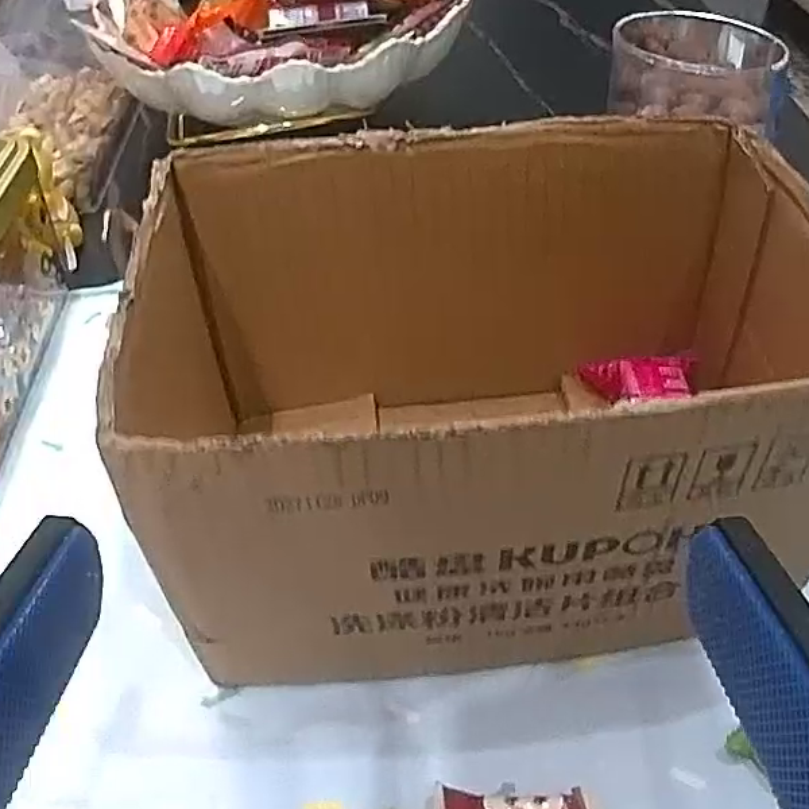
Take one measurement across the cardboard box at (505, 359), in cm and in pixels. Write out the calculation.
Real size ≈ 20.2 cm
Edge pixels: (485, 129), (533, 660)
Apparent size = √((533 - 485)² + (660 - 129)²) = 533 px
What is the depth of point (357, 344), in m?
0.373
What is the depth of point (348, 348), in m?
0.374
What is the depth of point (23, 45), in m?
0.548
